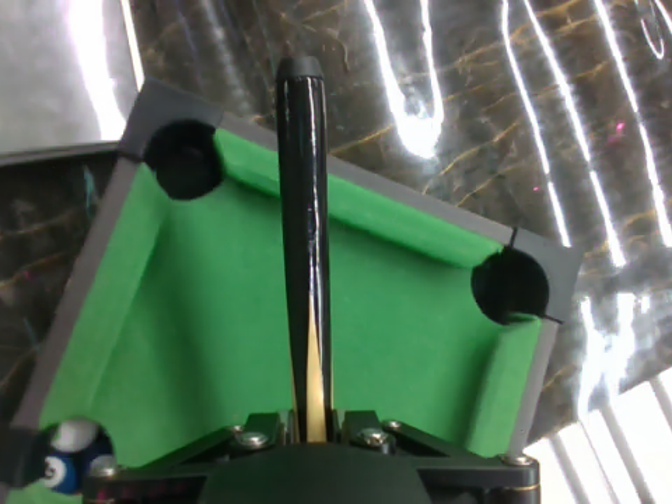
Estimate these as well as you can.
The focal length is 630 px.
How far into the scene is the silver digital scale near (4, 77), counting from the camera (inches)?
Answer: It's roughly 14.5 in from the lens.
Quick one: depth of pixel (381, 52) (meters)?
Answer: Around 0.381 m.
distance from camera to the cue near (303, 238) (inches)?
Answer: Looks like 6.1 in.
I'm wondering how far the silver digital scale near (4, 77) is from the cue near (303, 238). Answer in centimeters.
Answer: Straight line: 30.0 cm.
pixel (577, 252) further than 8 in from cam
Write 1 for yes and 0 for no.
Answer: 1
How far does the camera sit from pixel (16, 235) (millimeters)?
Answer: Pixel (16, 235) sits about 374 mm away.
